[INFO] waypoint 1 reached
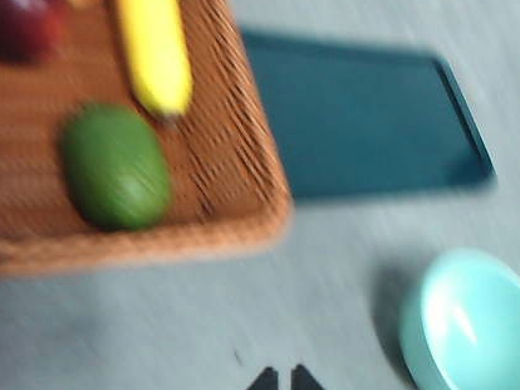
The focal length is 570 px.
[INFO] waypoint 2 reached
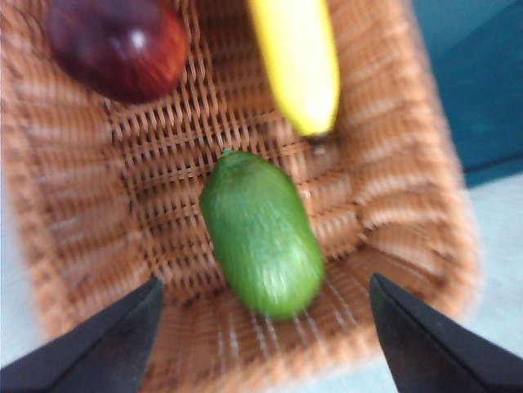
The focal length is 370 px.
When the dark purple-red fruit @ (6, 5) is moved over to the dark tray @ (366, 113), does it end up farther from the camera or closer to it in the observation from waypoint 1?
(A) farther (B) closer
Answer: (A) farther
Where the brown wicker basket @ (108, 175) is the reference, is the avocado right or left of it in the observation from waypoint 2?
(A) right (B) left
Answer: (A) right
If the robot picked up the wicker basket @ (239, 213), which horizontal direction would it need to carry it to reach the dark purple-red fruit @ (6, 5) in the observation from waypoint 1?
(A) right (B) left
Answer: (B) left
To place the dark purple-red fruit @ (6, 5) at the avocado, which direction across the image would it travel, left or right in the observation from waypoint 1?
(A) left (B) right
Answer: (B) right
